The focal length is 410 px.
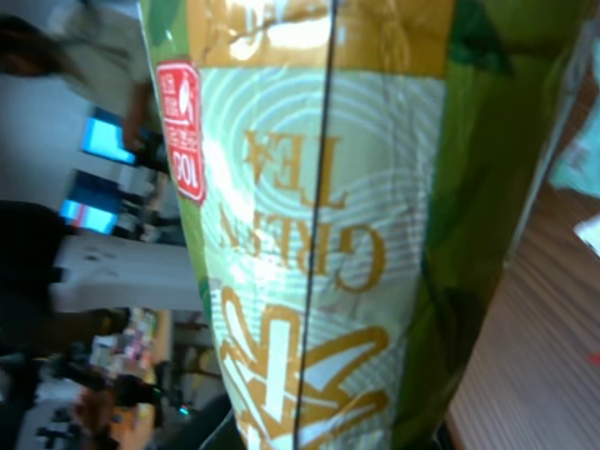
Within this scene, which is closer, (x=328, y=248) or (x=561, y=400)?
(x=328, y=248)

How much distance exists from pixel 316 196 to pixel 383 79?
1.9 centimetres

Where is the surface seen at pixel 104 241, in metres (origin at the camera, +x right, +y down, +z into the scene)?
(-0.185, 0.016, 0.393)

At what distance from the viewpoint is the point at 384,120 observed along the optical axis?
0.183 ft

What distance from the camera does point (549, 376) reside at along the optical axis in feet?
1.05

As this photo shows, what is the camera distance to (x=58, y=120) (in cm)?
256.4

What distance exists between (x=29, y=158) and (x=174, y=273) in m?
2.69

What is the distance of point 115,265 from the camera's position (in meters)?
0.38

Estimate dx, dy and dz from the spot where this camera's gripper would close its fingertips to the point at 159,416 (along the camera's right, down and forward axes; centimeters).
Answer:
(-41.0, 52.1, 109.7)

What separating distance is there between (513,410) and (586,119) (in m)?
0.26

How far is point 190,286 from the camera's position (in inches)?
15.89

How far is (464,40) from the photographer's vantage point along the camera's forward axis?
0.05m

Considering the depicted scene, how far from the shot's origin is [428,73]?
5.4cm

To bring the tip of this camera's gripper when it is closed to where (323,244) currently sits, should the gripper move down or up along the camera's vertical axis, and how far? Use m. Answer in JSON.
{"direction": "up", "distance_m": 0.031}

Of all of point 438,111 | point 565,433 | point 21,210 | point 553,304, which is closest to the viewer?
point 438,111

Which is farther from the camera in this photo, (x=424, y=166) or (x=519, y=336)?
(x=519, y=336)

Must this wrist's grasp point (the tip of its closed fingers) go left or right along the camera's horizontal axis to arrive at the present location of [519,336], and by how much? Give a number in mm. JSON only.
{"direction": "right", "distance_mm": 191}

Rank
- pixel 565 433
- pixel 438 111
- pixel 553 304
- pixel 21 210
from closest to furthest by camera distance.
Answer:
pixel 438 111
pixel 565 433
pixel 553 304
pixel 21 210

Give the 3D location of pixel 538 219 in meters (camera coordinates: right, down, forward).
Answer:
(0.220, -0.005, 0.361)

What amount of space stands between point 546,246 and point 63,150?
286.8 centimetres

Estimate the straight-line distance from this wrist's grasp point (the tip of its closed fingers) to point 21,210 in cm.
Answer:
38.0

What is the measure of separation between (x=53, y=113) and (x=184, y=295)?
2669mm

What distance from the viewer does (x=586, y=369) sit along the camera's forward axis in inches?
11.66

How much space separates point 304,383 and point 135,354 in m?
1.59

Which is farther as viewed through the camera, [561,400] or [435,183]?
[561,400]

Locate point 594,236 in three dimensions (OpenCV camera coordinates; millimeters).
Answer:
(217, 9, 285)

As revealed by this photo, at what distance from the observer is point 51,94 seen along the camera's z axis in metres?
2.52
